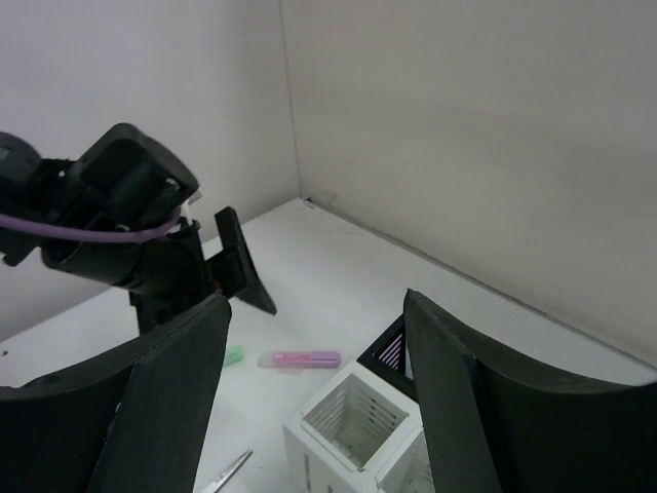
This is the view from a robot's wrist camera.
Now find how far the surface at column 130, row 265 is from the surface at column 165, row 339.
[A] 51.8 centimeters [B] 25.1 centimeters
[B]

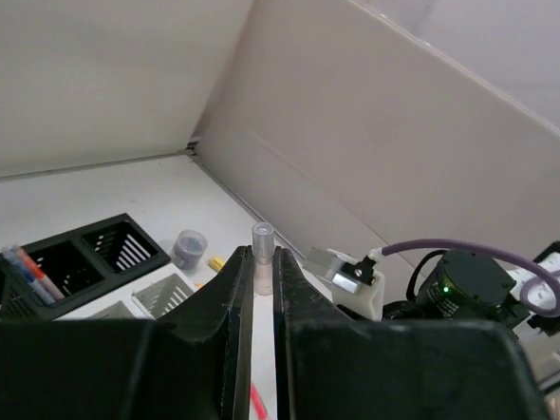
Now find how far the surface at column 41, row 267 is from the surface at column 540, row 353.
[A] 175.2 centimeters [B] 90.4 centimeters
[B]

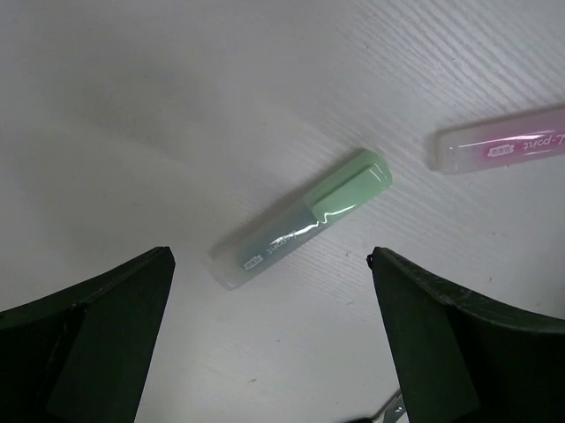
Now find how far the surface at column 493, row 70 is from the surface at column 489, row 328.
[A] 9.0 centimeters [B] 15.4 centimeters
[B]

